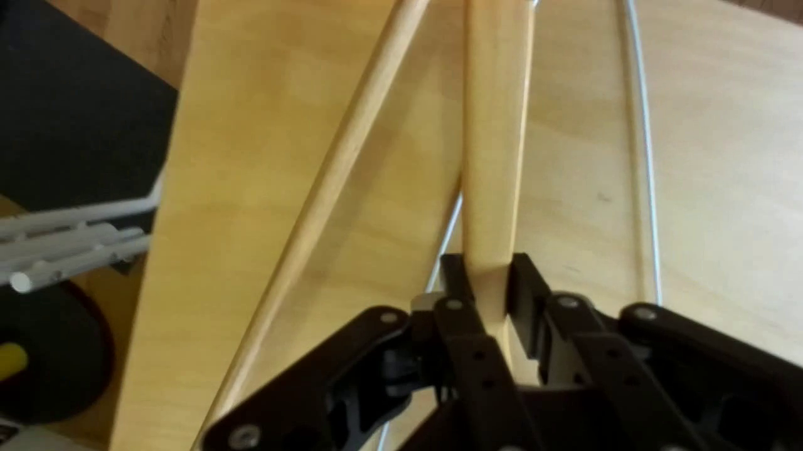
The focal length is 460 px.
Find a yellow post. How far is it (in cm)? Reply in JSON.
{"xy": [12, 352], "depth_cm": 94.2}
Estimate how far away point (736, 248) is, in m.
0.179
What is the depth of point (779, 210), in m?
0.176
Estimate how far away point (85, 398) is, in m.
0.980
